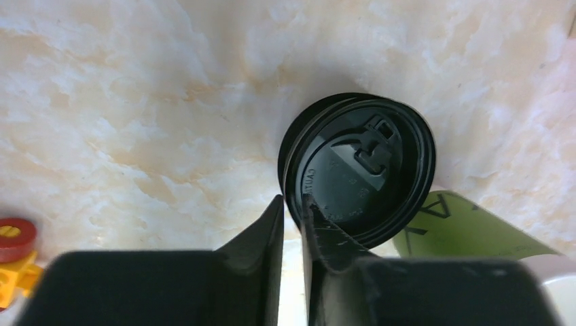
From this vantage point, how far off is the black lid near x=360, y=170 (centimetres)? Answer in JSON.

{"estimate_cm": 17.2}

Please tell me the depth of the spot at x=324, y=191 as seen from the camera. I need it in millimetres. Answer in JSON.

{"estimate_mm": 172}

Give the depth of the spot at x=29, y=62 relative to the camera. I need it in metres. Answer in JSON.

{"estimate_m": 0.155}

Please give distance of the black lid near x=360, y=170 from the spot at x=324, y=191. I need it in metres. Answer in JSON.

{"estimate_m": 0.025}

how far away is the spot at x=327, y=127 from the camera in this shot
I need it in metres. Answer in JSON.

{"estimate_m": 0.155}

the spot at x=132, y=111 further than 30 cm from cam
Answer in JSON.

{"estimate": false}

